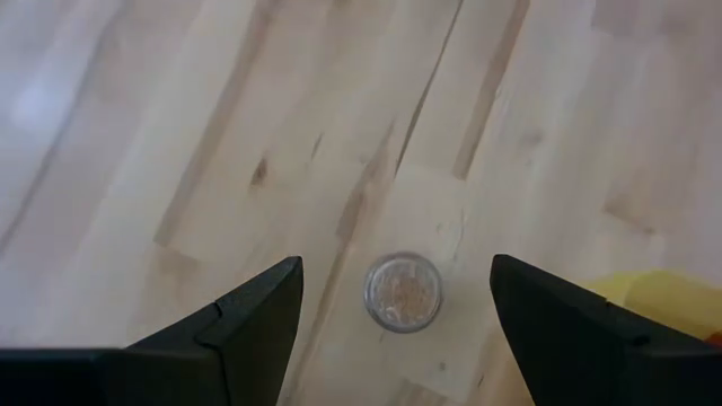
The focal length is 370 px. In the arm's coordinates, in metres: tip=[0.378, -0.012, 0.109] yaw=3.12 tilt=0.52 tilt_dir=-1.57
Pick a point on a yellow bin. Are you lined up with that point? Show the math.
Yellow bin: pixel (677, 296)
Spot straight below the gripper: (388, 269)
Offset right in the image ≈ 0.128 m
Offset up in the image ≈ -0.012 m
Image right, in the arm's axes = (cos(yaw), sin(yaw)) = (cos(3.12), sin(3.12)) = (-1.000, 0.022)
Image up, in the arm's axes = (-sin(yaw), cos(yaw)) = (-0.022, -1.000)
Move = offset right × image right + offset up × image up = 0.128 × (-1.000, 0.022) + (-0.012) × (-0.022, -1.000) = (-0.128, 0.015) m
New position = tip + move = (0.378, -0.012) + (-0.128, 0.015) = (0.250, 0.003) m
Length of the move = √((-0.128)² + 0.015²) = 0.129 m
Lined up (within 0.02 m)? 0.129 ≥ 0.02, so no
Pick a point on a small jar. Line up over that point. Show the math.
Small jar: pixel (404, 292)
Spot straight below the gripper: (388, 269)
Offset right in the image ≈ 0.007 m
Offset up in the image ≈ -0.011 m
Image right, in the arm's axes = (cos(yaw), sin(yaw)) = (cos(3.12), sin(3.12)) = (-1.000, 0.022)
Image up, in the arm's axes = (-sin(yaw), cos(yaw)) = (-0.022, -1.000)
Move = offset right × image right + offset up × image up = 0.007 × (-1.000, 0.022) + (-0.011) × (-0.022, -1.000) = (-0.007, 0.011) m
New position = tip + move = (0.378, -0.012) + (-0.007, 0.011) = (0.371, -0.001) m
Length of the move = √((-0.007)² + 0.011²) = 0.013 m
Lined up to begin with (within 0.02 m)? 0.013 < 0.02, so yes
